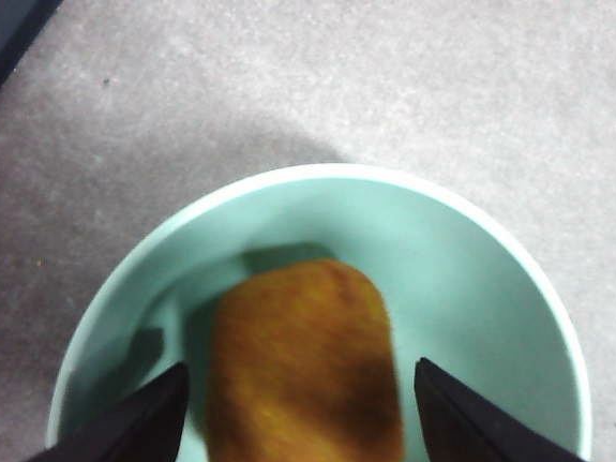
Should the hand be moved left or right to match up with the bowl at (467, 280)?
right
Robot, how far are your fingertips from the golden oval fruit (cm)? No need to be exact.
1
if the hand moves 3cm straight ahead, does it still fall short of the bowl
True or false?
False
